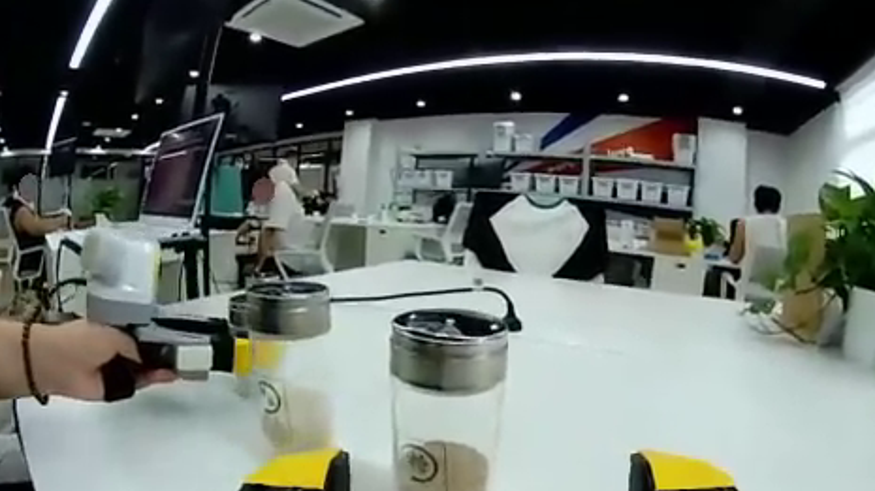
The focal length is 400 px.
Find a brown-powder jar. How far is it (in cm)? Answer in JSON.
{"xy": [445, 427], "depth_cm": 16.2}
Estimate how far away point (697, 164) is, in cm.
439.6
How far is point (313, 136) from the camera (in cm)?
540.1
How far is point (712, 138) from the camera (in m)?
4.34
